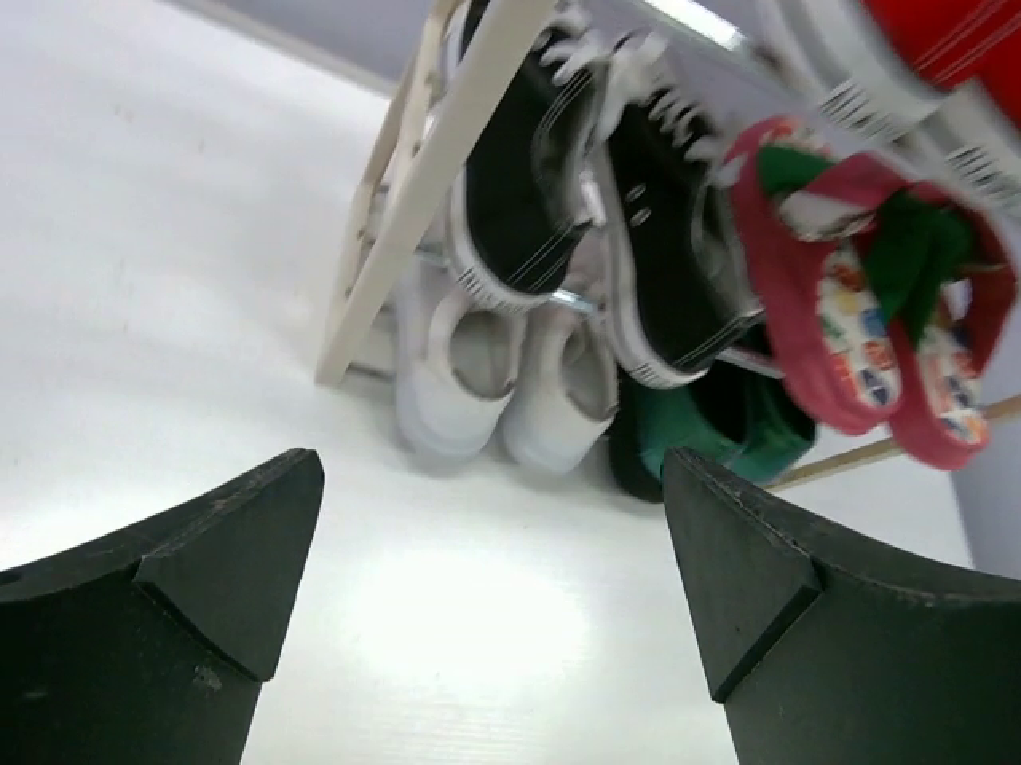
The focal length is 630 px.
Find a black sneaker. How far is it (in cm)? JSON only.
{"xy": [519, 215], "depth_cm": 27.4}
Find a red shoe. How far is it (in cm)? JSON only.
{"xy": [823, 322], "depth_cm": 38.3}
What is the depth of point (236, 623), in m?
0.105
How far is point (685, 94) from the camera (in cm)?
34.6
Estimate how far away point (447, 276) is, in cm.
43.8
